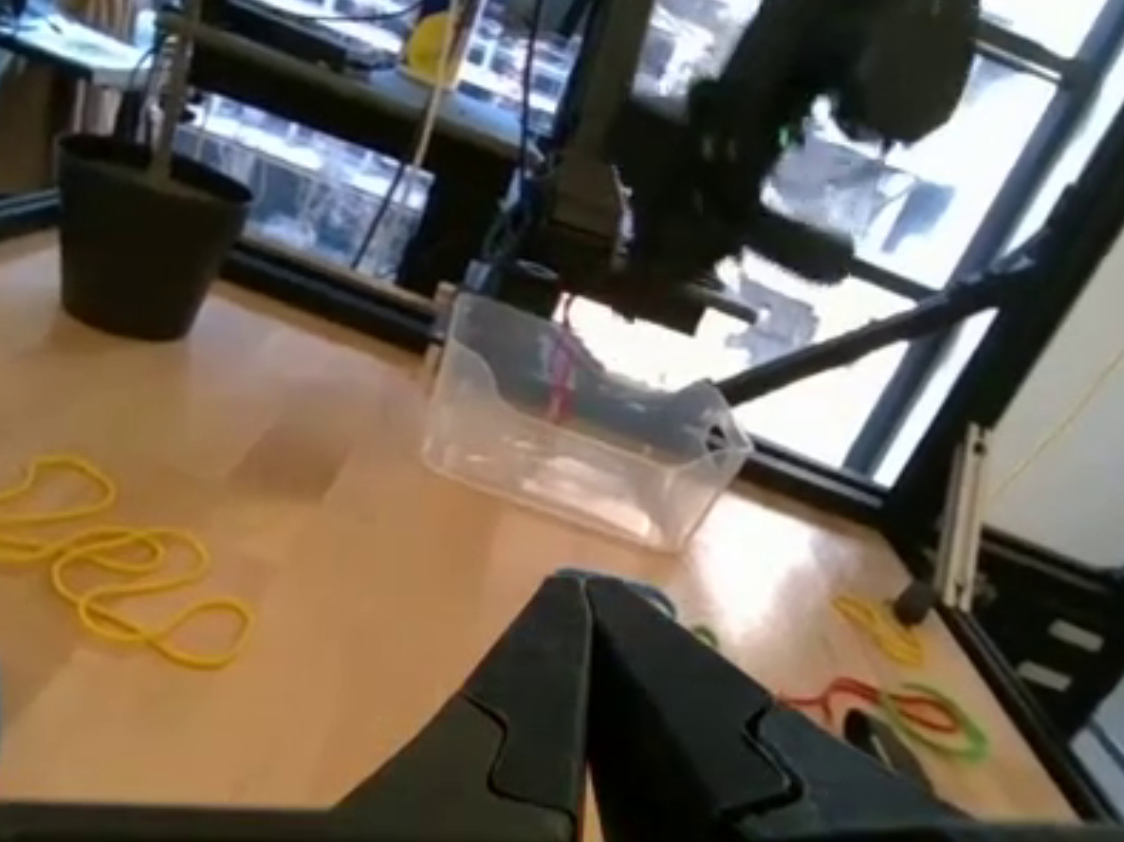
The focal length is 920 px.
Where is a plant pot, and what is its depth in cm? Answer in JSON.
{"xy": [152, 231], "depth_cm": 53.7}
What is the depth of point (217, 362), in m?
0.590
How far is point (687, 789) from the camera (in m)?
0.066
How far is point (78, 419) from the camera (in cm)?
46.4
